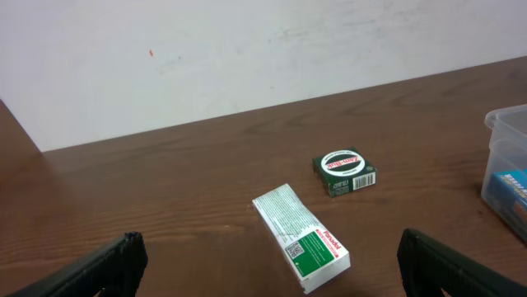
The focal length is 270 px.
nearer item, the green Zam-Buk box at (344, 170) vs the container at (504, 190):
The container
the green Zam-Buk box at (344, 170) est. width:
7 cm
